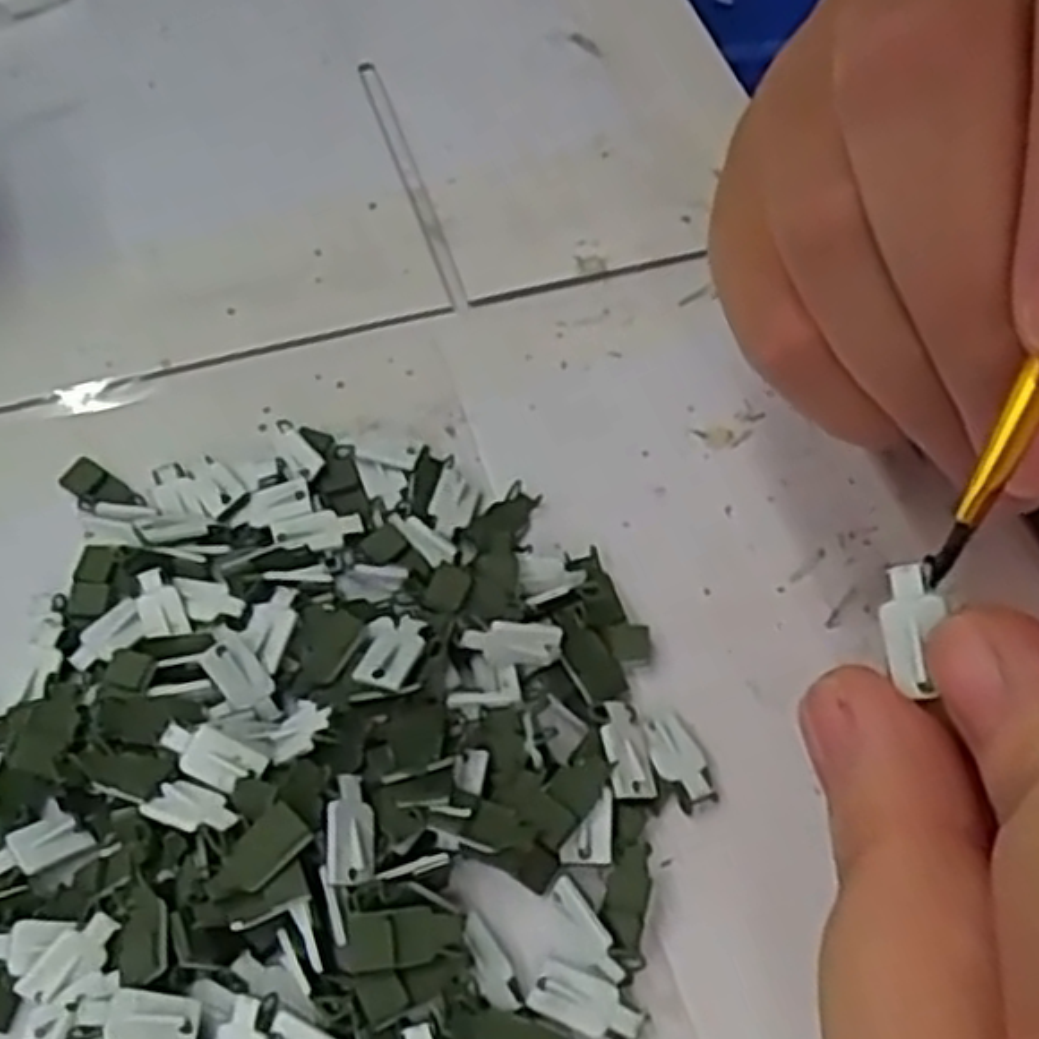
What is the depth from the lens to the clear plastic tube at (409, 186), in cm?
23.4
